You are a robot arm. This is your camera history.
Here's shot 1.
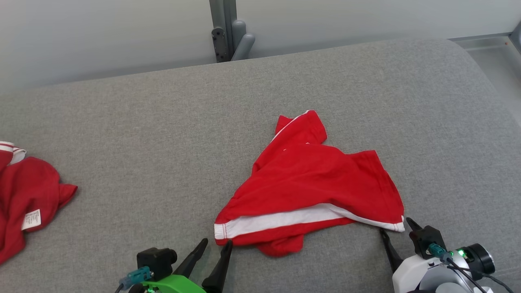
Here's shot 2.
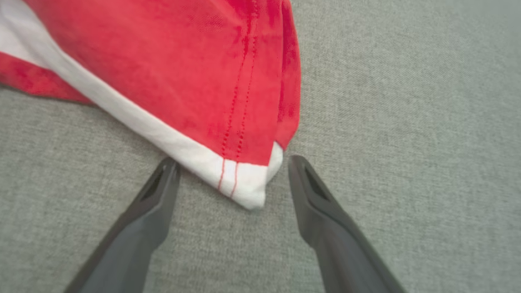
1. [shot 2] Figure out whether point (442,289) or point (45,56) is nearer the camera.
Point (45,56).
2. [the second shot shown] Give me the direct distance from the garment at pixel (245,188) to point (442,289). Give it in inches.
Roughly 3.6 in.
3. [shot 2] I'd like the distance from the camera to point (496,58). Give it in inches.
Roughly 8.3 in.
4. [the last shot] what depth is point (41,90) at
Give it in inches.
Roughly 3.7 in.
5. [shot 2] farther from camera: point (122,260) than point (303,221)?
No.
